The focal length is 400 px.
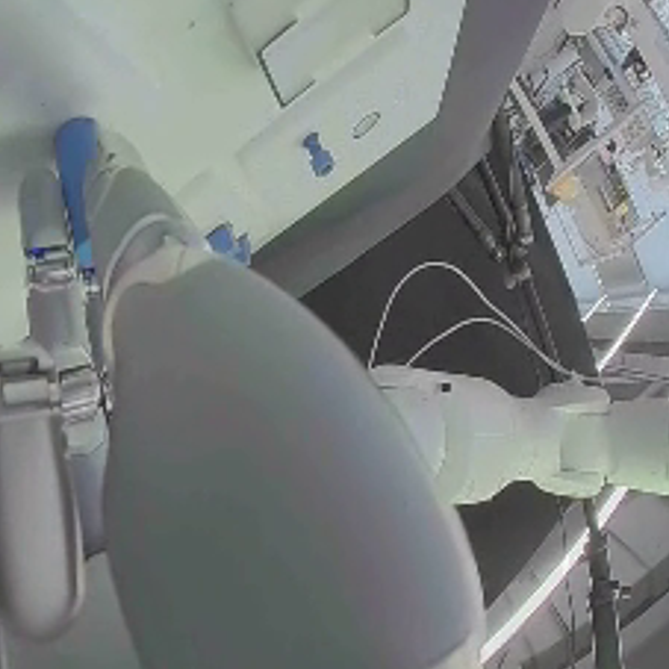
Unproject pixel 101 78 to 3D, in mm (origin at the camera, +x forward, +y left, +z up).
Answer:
(106, 75, 71)

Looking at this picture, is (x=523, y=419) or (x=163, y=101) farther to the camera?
(x=523, y=419)

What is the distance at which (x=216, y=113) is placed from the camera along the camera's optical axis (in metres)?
0.162

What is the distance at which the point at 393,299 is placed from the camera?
793 millimetres

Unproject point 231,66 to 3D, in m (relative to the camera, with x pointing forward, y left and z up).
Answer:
(0.144, 0.038, 0.088)

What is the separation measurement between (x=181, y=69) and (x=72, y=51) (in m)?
0.045

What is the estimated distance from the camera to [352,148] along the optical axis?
287 mm

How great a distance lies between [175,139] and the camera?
160 mm

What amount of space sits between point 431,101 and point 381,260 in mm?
480

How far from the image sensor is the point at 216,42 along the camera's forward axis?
0.129 m

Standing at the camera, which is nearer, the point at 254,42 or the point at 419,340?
the point at 254,42

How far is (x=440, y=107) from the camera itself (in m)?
0.336

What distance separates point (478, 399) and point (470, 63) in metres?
0.234

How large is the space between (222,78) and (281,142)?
0.073 metres

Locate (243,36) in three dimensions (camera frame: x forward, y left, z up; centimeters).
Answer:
(12.7, 2.9, 8.8)

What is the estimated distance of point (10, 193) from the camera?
11.6cm

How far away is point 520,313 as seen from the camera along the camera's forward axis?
78.2 centimetres

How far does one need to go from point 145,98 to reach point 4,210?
0.073m

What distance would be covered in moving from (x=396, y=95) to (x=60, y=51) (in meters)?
0.222

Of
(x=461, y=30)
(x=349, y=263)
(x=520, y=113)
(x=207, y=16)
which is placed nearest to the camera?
(x=207, y=16)

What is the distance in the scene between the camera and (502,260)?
30.89 inches

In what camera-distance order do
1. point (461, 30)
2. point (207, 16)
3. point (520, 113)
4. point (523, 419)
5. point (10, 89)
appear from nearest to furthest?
point (10, 89), point (207, 16), point (461, 30), point (523, 419), point (520, 113)
